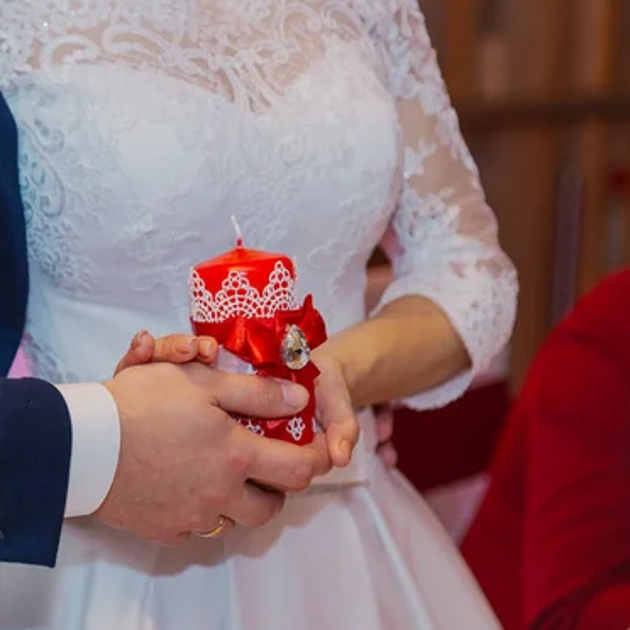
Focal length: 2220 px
Query: Camera-to-red ribbon bow range, in feet?
Result: 4.5
Query: Would you say the white lace trim on candle at 243,297 sits under 8 feet away from the camera?
Result: yes
Query: Give me the depth of the red candle at 259,326. [feet]
Result: 4.5
Query: What's the z-distance of the white shirt cuff from the camera, in feet?
Result: 4.4
Query: distance from camera to point 46,239, in feet?
Result: 5.0
Query: Find which of point 61,425 and point 227,156 lies farther from the camera.
Result: point 227,156
Query: What distance is there between point 46,239 and the red ribbon bow at 270,353, in feet?
Result: 0.8
